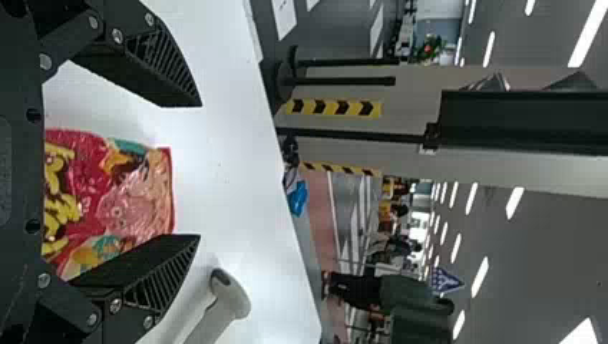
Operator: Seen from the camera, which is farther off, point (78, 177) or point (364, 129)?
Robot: Point (364, 129)
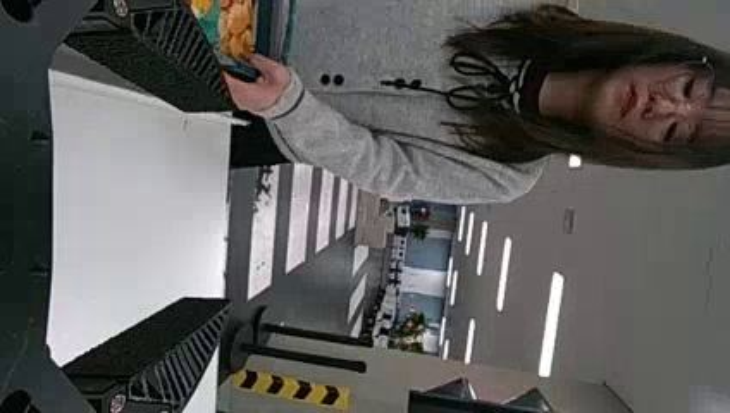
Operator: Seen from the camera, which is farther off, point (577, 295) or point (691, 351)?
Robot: Point (577, 295)
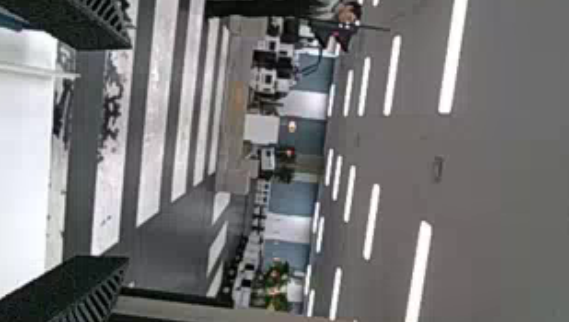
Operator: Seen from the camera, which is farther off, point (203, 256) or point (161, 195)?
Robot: Point (203, 256)
